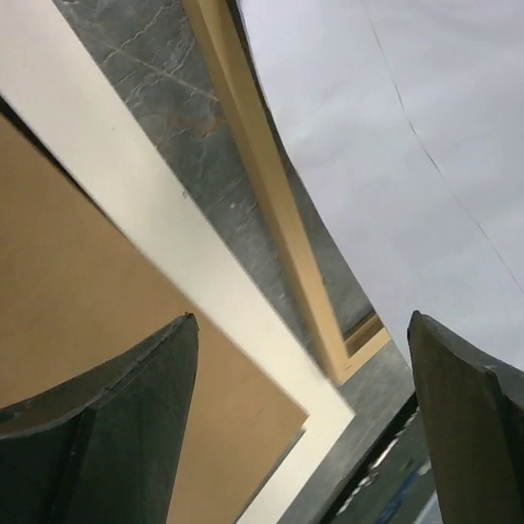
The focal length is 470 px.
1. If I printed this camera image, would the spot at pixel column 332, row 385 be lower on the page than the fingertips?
Yes.
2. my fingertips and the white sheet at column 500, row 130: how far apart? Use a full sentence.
Distance from the claw tips to the white sheet at column 500, row 130 is estimated at 20.8 centimetres.
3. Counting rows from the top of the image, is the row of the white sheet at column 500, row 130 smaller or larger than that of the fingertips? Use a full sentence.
The row number is smaller for the white sheet at column 500, row 130.
